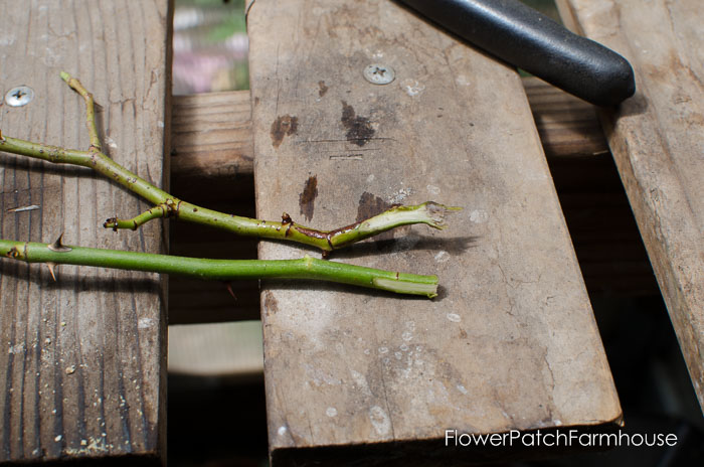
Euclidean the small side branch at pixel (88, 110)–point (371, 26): 10 centimeters
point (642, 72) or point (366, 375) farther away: point (642, 72)
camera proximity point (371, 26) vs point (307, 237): point (307, 237)
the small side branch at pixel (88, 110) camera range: 29 centimeters
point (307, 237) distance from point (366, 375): 4 centimeters
